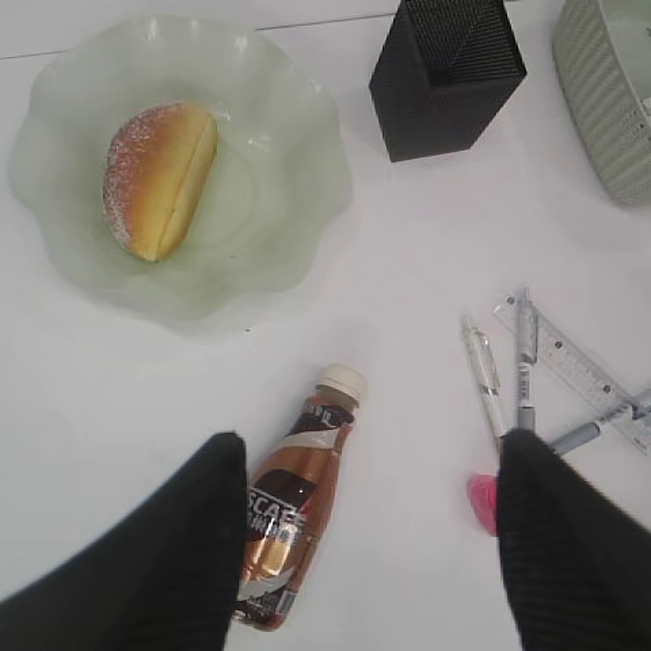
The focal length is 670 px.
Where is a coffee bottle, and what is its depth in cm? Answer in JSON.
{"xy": [293, 488], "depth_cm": 41.0}
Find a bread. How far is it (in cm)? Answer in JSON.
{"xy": [163, 149], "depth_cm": 43.6}
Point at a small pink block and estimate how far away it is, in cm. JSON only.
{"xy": [483, 484], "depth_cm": 46.7}
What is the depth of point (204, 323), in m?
0.47
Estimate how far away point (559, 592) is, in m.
0.09
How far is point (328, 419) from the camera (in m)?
0.43
